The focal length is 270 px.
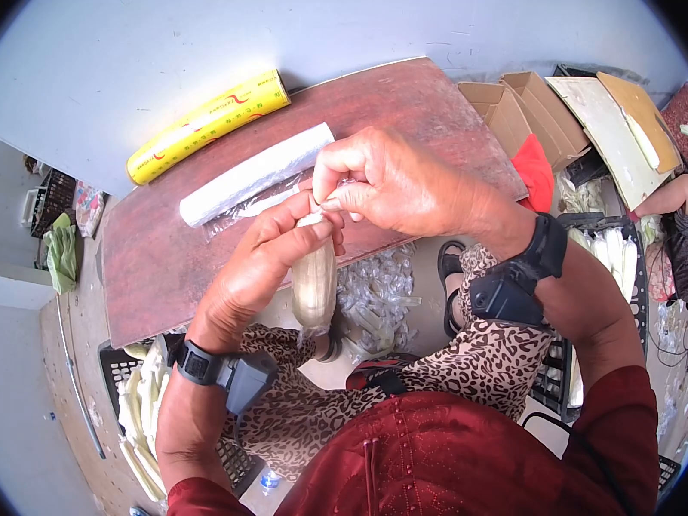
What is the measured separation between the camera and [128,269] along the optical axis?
480 mm

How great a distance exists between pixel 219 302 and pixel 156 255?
0.42 meters

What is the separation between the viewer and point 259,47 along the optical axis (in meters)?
0.39

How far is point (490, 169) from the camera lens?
401 mm

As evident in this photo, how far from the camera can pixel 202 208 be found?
411 millimetres

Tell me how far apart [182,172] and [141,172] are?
0.10 meters

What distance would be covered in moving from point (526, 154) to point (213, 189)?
646 mm

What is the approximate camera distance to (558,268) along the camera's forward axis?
0.450ft

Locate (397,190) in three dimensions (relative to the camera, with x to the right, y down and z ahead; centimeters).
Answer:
(3.2, -4.0, 15.3)

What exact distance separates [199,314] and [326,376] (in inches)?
20.74

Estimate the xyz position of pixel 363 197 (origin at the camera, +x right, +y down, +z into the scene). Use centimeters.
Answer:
(1.3, -4.1, 17.7)

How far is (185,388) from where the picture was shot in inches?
7.50

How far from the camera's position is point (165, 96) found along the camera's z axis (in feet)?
1.24

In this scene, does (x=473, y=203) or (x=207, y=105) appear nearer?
(x=473, y=203)

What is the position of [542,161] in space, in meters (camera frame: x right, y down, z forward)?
(0.416, -0.204, 0.411)

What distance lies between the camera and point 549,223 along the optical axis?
0.14m

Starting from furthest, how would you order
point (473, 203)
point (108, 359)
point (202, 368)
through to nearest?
point (108, 359)
point (202, 368)
point (473, 203)

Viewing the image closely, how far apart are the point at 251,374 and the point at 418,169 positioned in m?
0.20

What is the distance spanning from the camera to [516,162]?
482 millimetres

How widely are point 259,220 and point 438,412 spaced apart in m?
0.27

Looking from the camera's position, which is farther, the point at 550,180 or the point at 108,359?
the point at 108,359

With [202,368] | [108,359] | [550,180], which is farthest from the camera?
[108,359]
